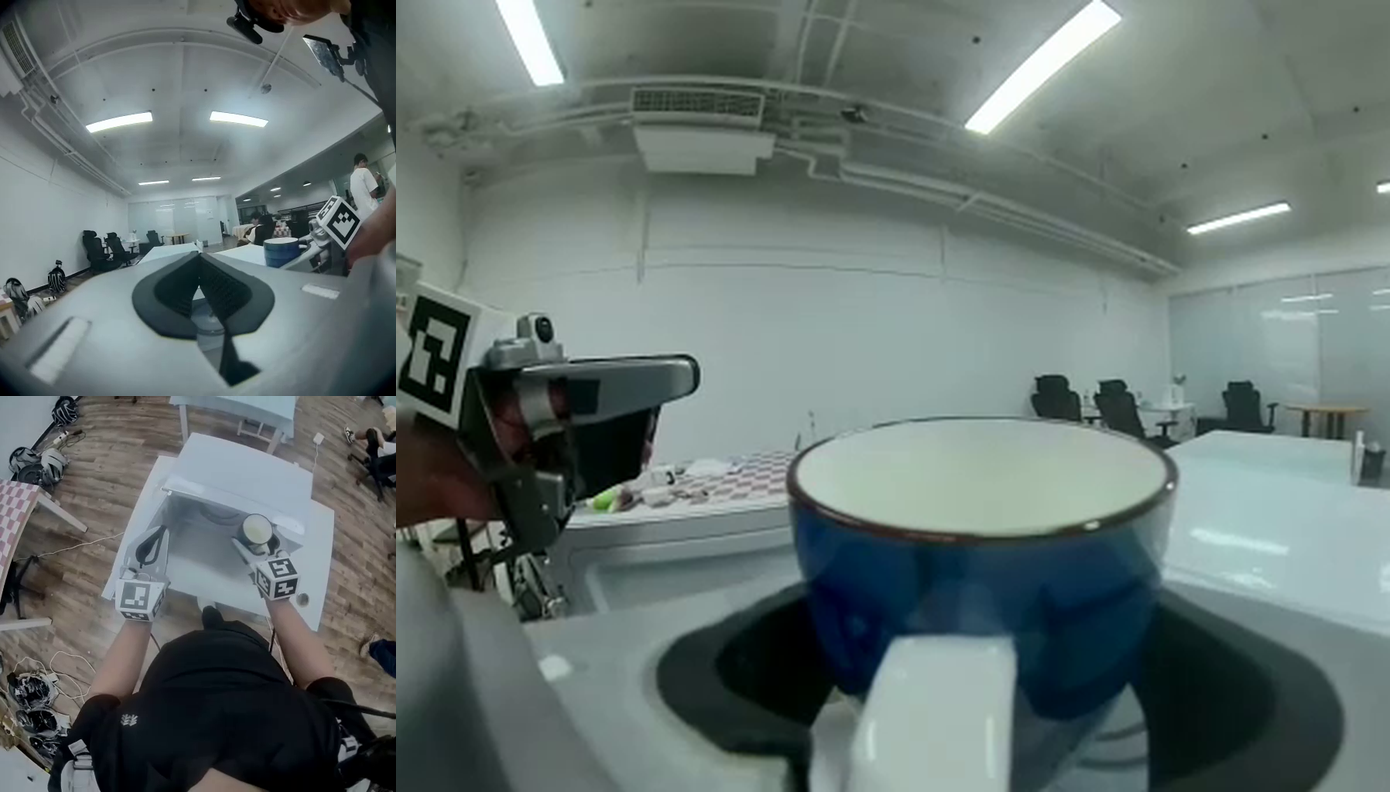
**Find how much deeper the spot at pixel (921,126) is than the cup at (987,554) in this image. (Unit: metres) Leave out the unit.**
2.68

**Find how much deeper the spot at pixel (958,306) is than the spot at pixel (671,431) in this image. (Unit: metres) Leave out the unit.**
0.74

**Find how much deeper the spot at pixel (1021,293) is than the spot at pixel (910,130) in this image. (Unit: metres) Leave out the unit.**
1.16

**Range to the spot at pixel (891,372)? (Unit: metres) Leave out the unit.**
3.36

